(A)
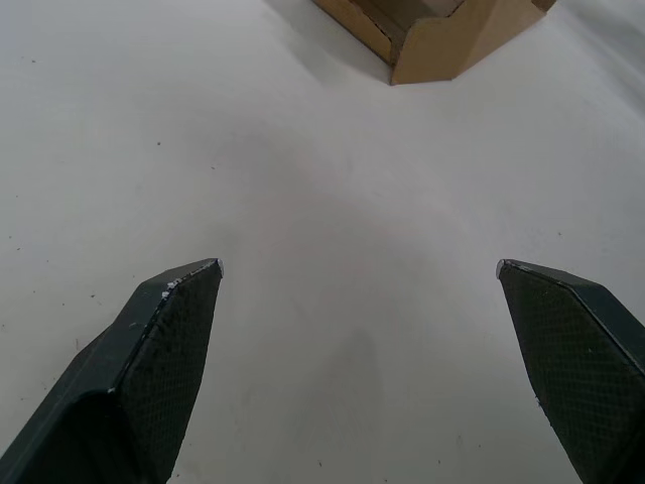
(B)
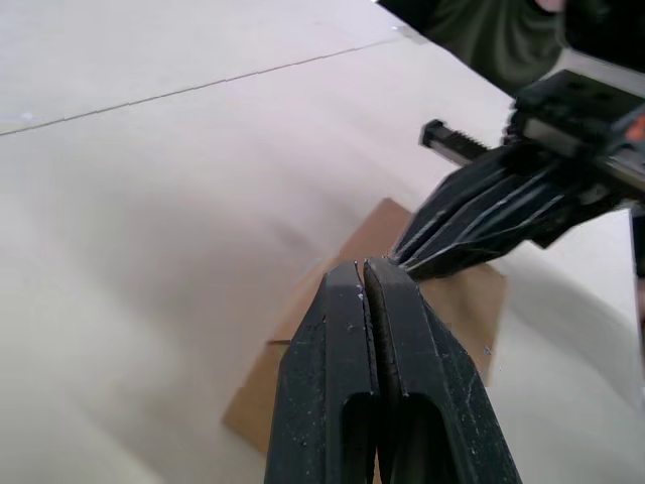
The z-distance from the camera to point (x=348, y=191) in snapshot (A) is 16 cm.
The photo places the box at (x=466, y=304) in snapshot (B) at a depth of 15 cm.
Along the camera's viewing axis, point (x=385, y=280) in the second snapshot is 8 cm out.
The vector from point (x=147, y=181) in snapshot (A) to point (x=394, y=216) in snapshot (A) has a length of 10 cm.
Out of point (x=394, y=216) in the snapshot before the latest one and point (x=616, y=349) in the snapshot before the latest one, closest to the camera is point (x=616, y=349) in the snapshot before the latest one.
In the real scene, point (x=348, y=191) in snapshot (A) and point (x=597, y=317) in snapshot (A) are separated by 11 cm, point to point.
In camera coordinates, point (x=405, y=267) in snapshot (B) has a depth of 12 cm.
